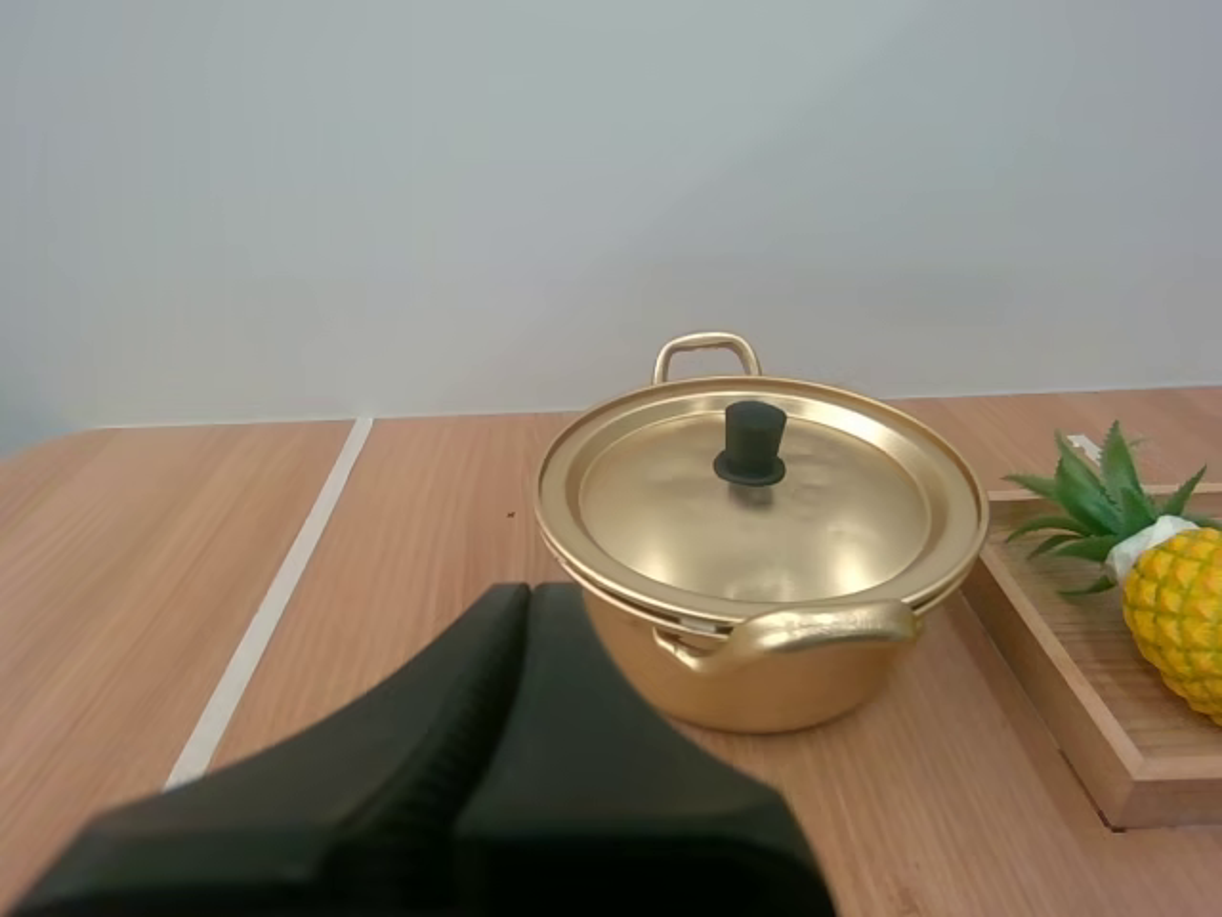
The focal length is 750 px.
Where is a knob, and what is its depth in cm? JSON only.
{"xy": [749, 440], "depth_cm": 27.1}
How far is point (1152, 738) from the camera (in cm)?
25.7
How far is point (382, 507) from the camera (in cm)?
40.8
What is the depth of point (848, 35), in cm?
38.6
